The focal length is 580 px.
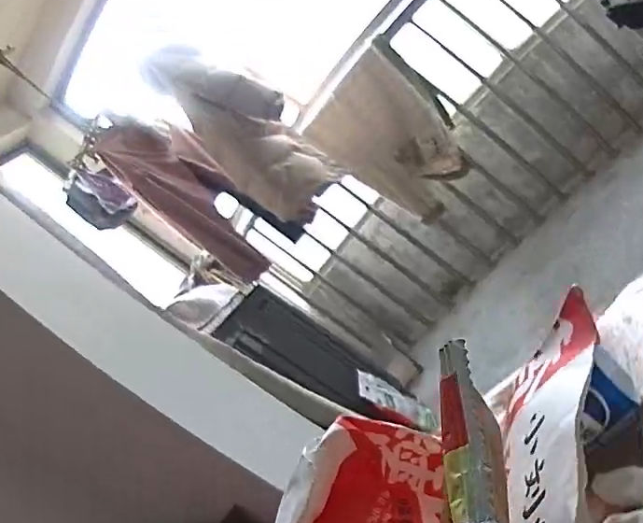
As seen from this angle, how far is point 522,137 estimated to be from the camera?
87.62 inches

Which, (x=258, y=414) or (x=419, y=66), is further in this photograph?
(x=419, y=66)

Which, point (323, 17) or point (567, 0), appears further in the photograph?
point (323, 17)

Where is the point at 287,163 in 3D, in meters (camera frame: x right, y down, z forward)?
(-0.121, -0.324, 1.900)

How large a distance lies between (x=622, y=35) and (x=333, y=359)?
1.635m

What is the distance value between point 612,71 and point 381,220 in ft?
3.878

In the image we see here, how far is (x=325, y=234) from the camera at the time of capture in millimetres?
2707

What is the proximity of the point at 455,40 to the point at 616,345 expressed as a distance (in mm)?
1990

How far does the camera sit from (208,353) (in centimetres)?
157.4

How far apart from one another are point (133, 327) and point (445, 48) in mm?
1545

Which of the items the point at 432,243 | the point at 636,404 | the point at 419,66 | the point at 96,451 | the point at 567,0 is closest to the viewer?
the point at 636,404

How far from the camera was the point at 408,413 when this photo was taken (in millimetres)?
1789

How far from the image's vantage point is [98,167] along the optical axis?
232.0 centimetres

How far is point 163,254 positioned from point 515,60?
1901mm

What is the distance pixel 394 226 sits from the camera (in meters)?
2.575

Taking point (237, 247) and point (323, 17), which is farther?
point (323, 17)

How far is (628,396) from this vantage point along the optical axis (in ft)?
1.113

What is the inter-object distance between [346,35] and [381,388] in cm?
148.9

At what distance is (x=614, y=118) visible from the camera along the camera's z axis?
2058 mm

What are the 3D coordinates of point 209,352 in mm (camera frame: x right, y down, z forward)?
(-331, 248, 1648)

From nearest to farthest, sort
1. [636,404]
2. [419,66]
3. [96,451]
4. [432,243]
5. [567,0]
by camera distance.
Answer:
[636,404], [96,451], [567,0], [419,66], [432,243]

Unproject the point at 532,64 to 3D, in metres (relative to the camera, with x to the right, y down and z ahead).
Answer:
(0.765, -0.813, 2.087)

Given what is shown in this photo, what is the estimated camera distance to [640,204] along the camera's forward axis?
1.609 m
